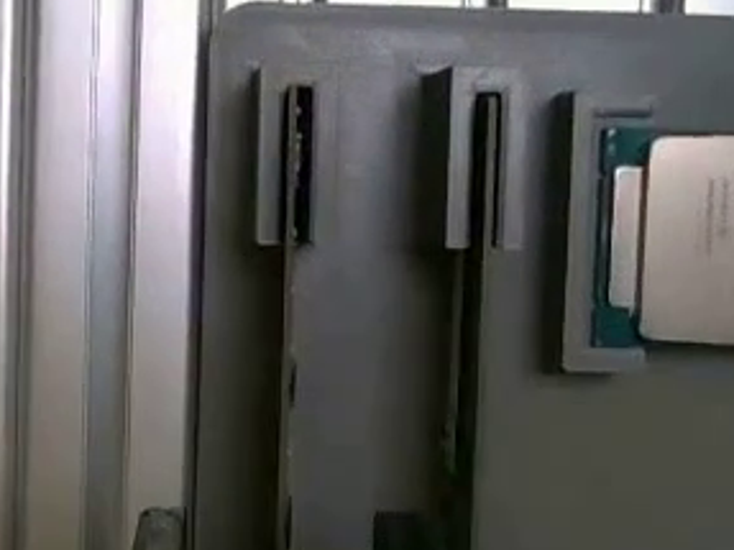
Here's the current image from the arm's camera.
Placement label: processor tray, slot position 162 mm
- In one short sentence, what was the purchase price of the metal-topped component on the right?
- The purchase price cannot be determined from the photo.
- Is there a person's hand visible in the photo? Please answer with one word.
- No
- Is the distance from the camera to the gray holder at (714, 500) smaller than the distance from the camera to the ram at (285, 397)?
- no
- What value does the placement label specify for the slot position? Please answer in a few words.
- 162 mm
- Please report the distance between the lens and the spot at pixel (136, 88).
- 214 mm
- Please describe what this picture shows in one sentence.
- The picture shows a gray fixture holding two thin upright boards and a metal-topped processor on a green base, with silvery metal profiles on the left.
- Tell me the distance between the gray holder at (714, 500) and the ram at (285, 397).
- 103 mm
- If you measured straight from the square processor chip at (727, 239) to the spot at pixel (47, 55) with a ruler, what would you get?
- 146 mm
